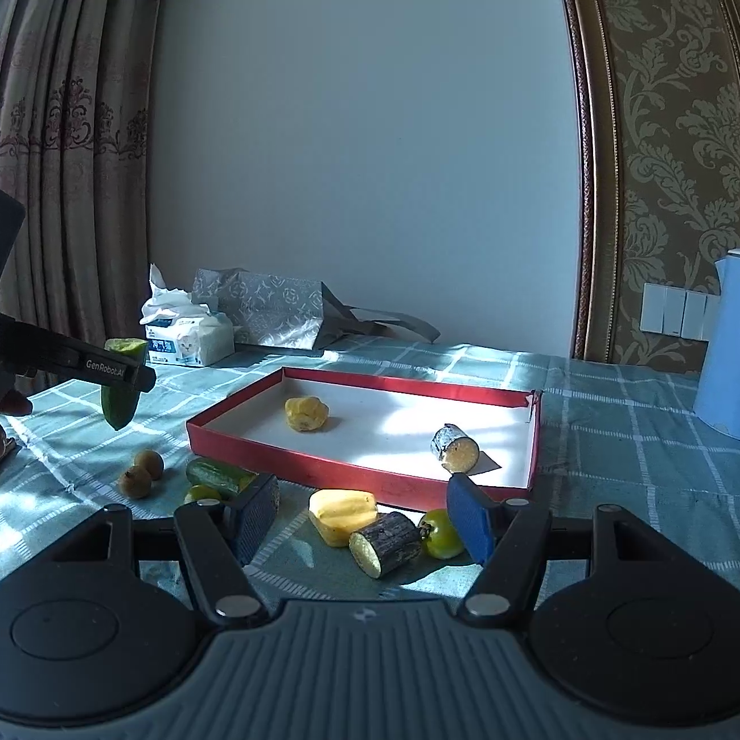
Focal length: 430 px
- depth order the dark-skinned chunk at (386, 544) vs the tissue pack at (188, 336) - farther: tissue pack
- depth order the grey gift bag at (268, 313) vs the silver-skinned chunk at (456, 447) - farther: grey gift bag
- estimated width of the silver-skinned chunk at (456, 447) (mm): 45
